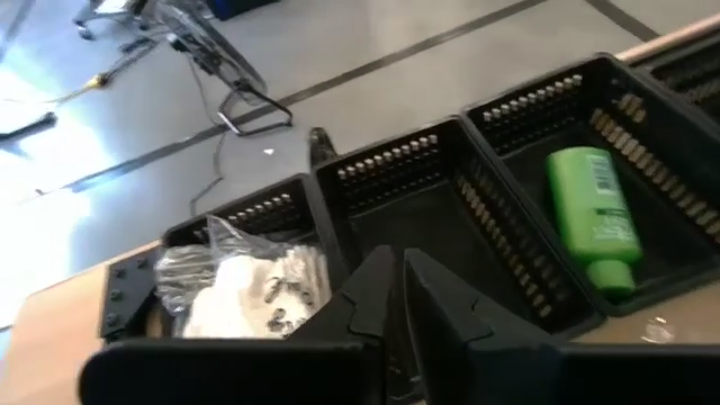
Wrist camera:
Prompt: Could you check which is nearer to the camera, the white wrapped packet near (x=242, y=286) or pixel (x=478, y=253)?
Response: white wrapped packet near (x=242, y=286)

Prompt: Could you check which is nearer to the camera, the end basket near (x=299, y=225) or the bottle near (x=594, y=209)?
Response: bottle

Prompt: Could you check which is nearer to the camera, pixel (x=321, y=280) or pixel (x=180, y=113)?
Response: pixel (x=321, y=280)

Prompt: Could you check which is nearer to the camera, pixel (x=566, y=268) or pixel (x=36, y=86)?
Response: pixel (x=566, y=268)

Prompt: what is distance between pixel (x=180, y=113) and the end basket near (x=299, y=225)
Answer in mm. Roughly is fine. Digits only.
Response: 1926

Prompt: Say the depth of pixel (x=664, y=24). Answer in mm. Roughly is fine. Digits only.
Response: 1405

